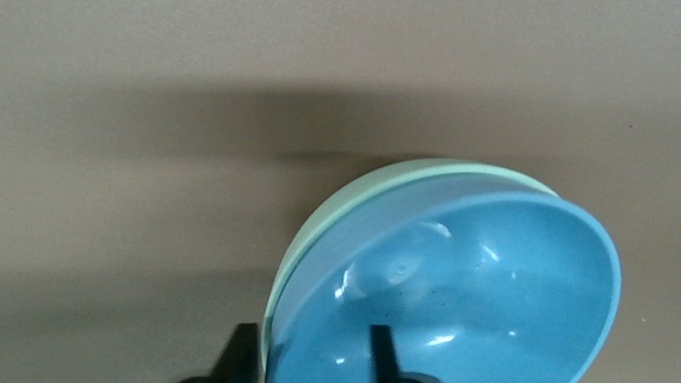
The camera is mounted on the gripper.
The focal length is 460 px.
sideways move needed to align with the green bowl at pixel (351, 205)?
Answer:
From here, 1.4 centimeters to the right.
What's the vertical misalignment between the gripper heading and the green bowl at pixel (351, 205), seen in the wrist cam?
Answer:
Roughly 5.0 centimeters up.
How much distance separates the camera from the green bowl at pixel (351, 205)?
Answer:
Somewhere near 17.5 centimeters.
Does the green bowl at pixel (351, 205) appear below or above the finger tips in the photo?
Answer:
The green bowl at pixel (351, 205) appears above the finger tips in the photo.
